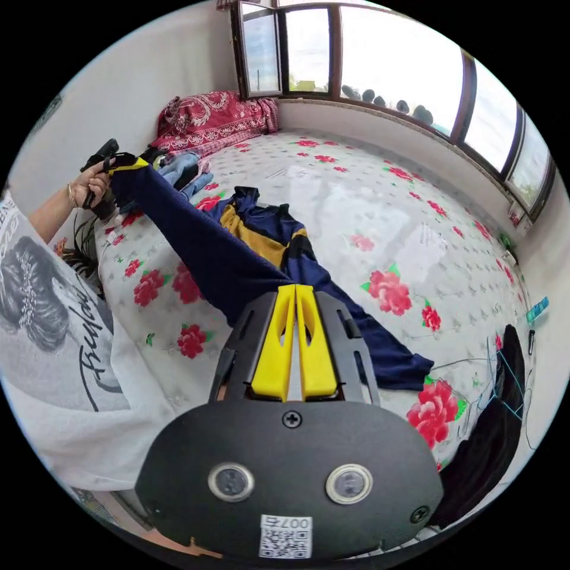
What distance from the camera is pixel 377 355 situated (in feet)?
1.028

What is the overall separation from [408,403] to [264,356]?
409 millimetres

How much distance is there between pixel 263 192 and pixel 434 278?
707 millimetres

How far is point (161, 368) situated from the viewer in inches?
11.72

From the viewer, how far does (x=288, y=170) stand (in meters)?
0.717

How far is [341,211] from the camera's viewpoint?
0.539m

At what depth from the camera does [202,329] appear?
0.346m

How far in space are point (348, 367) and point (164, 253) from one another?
0.618 metres

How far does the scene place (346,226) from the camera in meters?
0.500

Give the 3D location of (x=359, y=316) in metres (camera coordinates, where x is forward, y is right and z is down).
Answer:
(0.351, 0.166, 0.056)

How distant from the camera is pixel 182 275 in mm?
418

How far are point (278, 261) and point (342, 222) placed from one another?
267 millimetres

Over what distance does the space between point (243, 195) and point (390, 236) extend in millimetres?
527

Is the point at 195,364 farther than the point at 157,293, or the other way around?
the point at 157,293

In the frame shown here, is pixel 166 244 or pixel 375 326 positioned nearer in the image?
pixel 375 326

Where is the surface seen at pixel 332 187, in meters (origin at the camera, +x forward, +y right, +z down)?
(0.623, 0.203, -0.447)

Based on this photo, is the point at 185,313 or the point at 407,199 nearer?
the point at 185,313

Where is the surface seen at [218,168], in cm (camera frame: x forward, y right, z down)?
(77.6, -39.6, -71.9)

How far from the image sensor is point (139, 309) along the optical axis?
36.9 centimetres

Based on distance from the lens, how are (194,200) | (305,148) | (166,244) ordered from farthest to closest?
(305,148), (194,200), (166,244)

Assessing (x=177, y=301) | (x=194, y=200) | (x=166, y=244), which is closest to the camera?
(x=177, y=301)

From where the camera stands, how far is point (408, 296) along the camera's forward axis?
1.252 feet

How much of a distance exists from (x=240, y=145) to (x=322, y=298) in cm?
152.6
